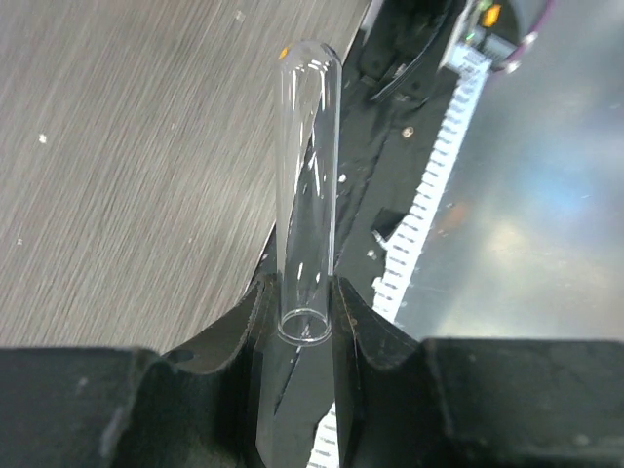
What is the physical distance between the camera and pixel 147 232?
30.4cm

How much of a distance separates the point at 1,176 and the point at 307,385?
289mm

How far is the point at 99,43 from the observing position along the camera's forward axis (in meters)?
0.30

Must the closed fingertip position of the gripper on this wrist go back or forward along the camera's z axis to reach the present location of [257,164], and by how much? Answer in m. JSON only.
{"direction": "forward", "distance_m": 0.172}

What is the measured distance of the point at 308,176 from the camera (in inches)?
4.59

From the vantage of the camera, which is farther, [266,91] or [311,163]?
[266,91]

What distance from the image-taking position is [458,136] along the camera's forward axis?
0.35m

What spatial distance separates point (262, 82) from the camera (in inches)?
12.75

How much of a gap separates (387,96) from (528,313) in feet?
0.80

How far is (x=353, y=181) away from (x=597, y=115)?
0.27m

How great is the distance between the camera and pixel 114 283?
298mm

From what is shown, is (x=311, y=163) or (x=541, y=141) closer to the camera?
(x=311, y=163)

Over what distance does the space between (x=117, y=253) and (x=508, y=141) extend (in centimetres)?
36.3

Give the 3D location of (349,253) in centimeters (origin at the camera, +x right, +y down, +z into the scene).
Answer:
(3.2, 1.5, 33.2)

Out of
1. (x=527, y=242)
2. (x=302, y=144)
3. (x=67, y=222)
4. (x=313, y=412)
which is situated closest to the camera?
(x=302, y=144)

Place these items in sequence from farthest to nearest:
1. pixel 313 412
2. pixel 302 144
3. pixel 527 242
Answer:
pixel 527 242
pixel 313 412
pixel 302 144

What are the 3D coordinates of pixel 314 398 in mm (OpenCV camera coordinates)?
(1, 137, 322)

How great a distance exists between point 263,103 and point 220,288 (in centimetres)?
15.8

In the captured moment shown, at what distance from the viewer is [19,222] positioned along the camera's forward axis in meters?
0.29

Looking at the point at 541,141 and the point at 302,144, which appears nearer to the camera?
the point at 302,144

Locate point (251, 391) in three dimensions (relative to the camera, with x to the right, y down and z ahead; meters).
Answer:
(-0.012, 0.030, 0.075)

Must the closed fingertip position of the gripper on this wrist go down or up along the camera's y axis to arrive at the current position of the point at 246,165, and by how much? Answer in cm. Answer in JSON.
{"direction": "up", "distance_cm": 7.7}

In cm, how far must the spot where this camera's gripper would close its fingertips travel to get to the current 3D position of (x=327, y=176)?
4.9

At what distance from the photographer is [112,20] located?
0.30 metres

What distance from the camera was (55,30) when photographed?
296mm

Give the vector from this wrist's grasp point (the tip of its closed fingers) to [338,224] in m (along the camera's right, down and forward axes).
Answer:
(0.026, -0.028, 0.183)

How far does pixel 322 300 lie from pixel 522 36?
379mm
